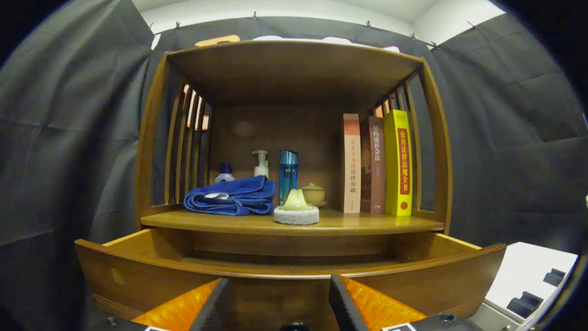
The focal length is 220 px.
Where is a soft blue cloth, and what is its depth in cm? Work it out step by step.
Location: (252, 191)
Edge pixels: (184, 199), (274, 194)
Apparent size = sqrt((274 - 184)**2 + (199 - 194)**2) = 90 px
Physical size ~ 22.2 cm
Distance = focal length * physical size / apparent size = 220 * 22.2 / 90 = 54.3 cm
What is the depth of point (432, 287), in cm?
16.1
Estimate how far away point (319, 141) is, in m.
0.753
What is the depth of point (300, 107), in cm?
75.4
